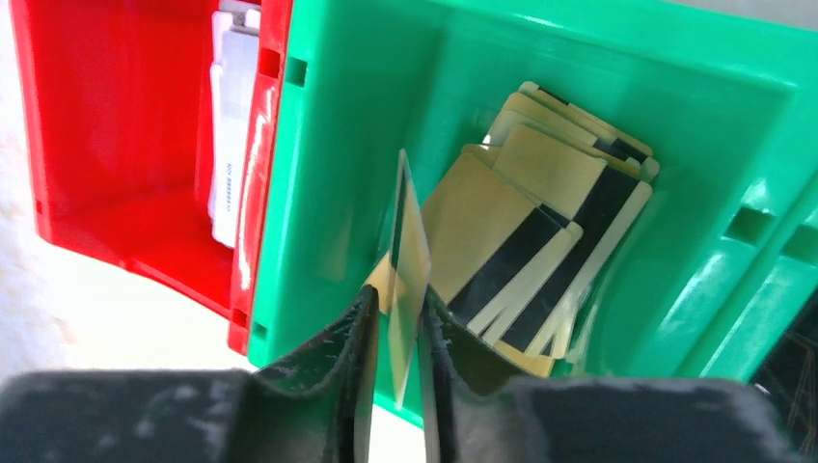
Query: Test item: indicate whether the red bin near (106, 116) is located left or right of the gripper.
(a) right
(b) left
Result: b
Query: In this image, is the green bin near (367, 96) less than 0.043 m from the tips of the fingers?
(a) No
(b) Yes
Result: a
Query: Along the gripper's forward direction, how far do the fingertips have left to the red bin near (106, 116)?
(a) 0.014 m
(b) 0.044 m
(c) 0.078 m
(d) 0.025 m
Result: c
